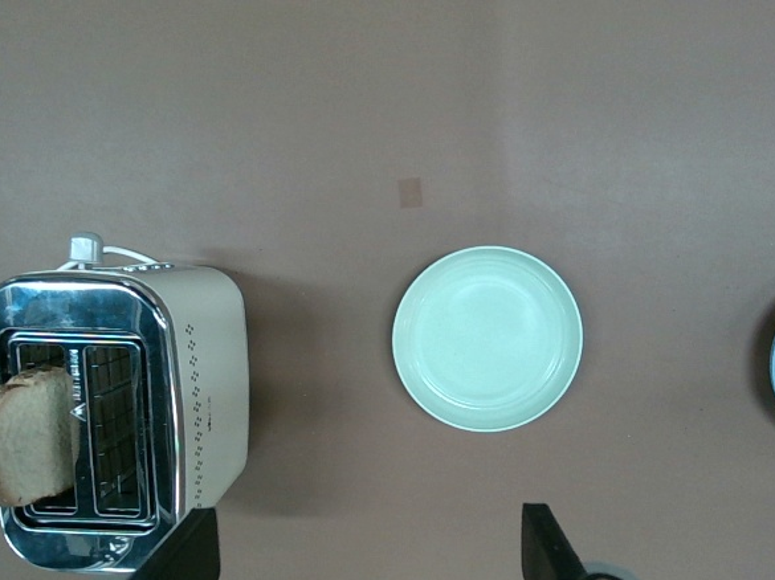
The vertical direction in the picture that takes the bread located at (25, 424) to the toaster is up.
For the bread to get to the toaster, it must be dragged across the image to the right.
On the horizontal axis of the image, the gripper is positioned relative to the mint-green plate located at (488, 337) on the left.
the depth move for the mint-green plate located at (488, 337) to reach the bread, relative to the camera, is closer
